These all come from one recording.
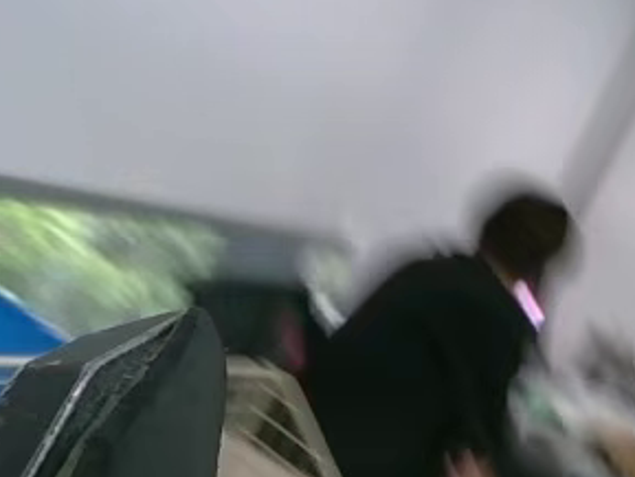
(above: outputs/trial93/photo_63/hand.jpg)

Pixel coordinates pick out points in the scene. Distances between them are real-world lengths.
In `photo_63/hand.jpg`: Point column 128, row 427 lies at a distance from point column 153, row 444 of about 0.6 centimetres.
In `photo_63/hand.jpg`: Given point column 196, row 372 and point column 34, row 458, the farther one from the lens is point column 196, row 372.
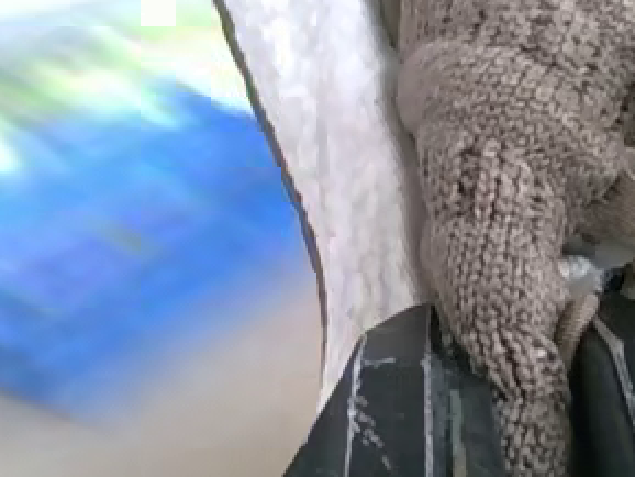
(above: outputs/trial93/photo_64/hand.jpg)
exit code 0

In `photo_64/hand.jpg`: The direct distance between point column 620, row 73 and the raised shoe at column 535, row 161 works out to 1.5 centimetres.
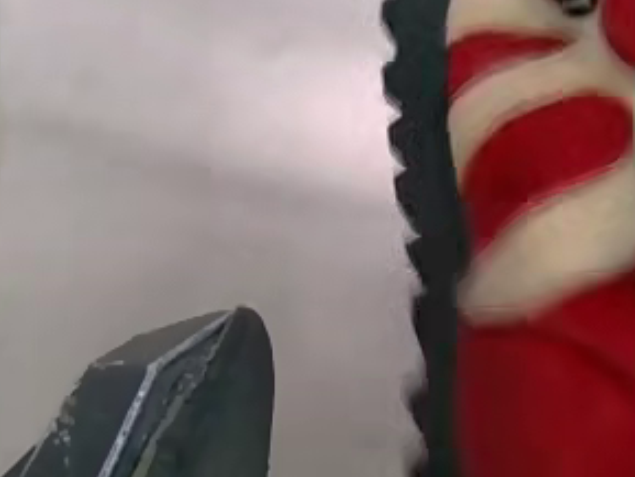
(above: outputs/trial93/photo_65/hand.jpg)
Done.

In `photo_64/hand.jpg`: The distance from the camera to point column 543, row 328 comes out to 7.7 centimetres.
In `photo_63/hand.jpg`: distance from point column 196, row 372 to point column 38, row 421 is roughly 2.4 centimetres
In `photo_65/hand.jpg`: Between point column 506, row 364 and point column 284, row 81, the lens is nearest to point column 506, row 364.
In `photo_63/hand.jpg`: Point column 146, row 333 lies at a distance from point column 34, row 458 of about 2.5 centimetres.
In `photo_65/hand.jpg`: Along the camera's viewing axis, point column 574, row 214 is 9.8 centimetres out.
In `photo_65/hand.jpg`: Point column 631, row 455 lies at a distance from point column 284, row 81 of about 27.5 centimetres.
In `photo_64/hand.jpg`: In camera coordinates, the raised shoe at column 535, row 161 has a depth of 8.1 centimetres.
